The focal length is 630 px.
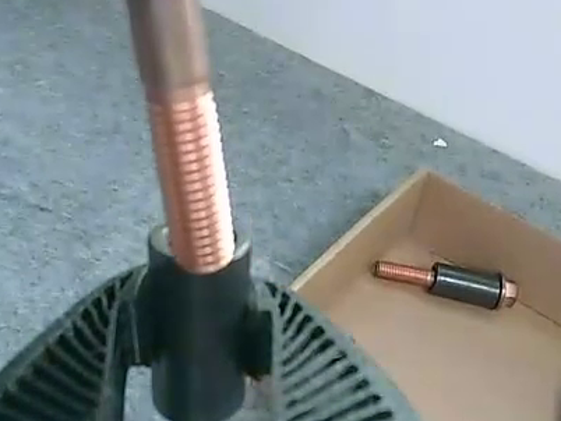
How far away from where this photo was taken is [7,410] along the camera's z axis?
0.084 metres

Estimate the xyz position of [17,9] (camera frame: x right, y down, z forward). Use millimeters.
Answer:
(-239, -183, 547)

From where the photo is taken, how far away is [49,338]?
0.326 feet

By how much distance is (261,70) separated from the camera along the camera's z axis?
1.773 ft

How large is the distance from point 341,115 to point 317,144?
5.4 cm

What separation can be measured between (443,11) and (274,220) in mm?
224

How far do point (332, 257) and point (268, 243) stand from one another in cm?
8.1

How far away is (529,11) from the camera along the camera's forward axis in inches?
17.57

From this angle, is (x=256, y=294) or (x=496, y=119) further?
(x=496, y=119)

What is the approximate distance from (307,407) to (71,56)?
1.548 ft

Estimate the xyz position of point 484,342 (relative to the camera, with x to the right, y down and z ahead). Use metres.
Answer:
(0.105, 0.068, 0.341)

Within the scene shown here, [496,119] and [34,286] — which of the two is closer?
[34,286]

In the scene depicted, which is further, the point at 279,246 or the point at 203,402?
the point at 279,246

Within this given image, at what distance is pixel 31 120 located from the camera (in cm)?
42.0

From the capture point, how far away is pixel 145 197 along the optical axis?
381 mm

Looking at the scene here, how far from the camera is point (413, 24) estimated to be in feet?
1.633

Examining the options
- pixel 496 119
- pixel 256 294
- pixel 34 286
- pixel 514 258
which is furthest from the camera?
pixel 496 119

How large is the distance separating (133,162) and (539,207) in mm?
280

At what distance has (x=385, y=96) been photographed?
54.3 cm

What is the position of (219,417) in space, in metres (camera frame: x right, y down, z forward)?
(-0.012, 0.039, 0.121)

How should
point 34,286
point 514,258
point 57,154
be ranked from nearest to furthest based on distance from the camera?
1. point 34,286
2. point 514,258
3. point 57,154

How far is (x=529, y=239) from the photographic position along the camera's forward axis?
35.0 centimetres
